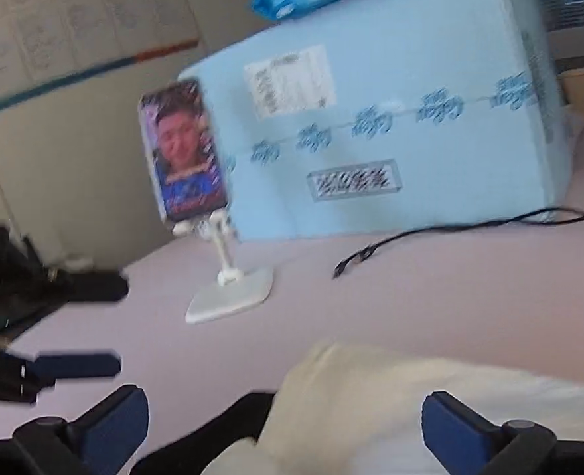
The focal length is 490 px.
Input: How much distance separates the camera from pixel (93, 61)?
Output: The distance from the camera to pixel (93, 61) is 1815 millimetres.
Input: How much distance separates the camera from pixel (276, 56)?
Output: The distance from the camera to pixel (276, 56) is 575 millimetres.
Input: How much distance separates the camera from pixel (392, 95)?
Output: The distance from the camera to pixel (392, 95) is 510 millimetres.
